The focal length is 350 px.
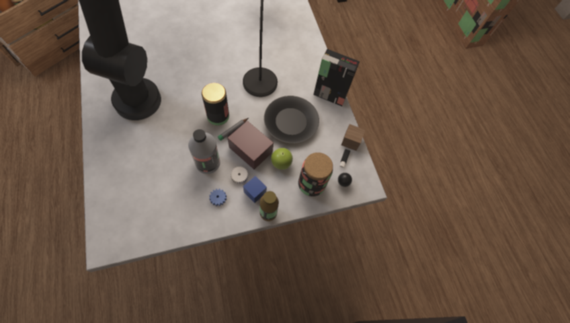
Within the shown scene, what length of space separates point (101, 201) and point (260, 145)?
440 millimetres

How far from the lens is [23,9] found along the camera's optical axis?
1.590 meters

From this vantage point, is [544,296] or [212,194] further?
[544,296]

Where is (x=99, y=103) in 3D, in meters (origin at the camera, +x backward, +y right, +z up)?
(-1.031, -0.548, 0.170)

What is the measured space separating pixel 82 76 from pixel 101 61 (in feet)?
0.982

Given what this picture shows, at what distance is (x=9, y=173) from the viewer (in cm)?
170.1

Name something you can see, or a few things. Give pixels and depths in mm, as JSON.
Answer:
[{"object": "marker", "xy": [232, 129], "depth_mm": 1008}, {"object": "gear", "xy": [240, 172], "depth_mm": 953}, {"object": "bottle", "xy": [204, 151], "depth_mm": 855}, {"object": "ball", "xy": [345, 180], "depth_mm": 940}]

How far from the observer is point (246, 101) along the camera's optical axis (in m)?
1.069

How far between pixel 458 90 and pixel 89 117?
6.493ft

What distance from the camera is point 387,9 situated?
2.368 metres

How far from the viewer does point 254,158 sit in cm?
92.5

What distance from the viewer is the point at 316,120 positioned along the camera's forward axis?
1.038 metres

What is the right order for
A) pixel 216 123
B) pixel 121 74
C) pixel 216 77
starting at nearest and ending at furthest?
pixel 121 74, pixel 216 123, pixel 216 77

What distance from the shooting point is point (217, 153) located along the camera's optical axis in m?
0.911

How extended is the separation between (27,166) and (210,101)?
135.5 cm

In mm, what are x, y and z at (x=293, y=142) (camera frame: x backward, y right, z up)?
(-999, 24, 55)

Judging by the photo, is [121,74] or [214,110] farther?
[214,110]

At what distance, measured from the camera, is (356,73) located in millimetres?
2116
